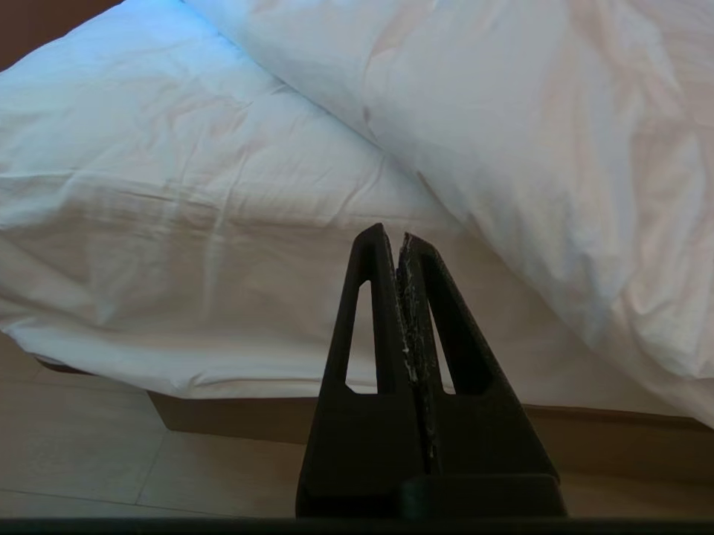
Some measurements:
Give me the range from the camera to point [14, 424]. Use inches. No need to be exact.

34 in

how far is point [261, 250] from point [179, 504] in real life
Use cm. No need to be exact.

52 cm

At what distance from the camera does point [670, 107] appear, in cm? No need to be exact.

34 cm

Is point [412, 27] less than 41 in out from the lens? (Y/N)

Y

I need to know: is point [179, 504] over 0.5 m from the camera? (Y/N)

Y

